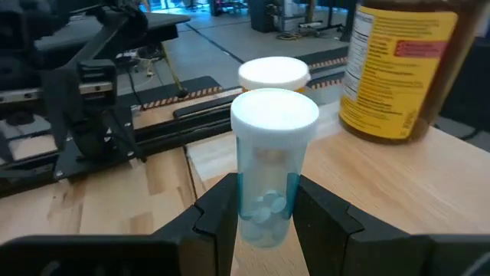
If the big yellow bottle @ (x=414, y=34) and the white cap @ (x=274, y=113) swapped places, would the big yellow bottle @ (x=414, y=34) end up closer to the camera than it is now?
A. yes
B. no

A

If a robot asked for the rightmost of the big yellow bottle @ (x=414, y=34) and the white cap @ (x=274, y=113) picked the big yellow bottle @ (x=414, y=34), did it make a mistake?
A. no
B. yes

A

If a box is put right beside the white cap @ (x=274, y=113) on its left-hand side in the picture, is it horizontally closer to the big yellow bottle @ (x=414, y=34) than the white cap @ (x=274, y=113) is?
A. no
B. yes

A

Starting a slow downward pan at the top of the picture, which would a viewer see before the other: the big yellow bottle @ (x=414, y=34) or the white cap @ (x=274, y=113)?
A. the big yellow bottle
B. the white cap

A

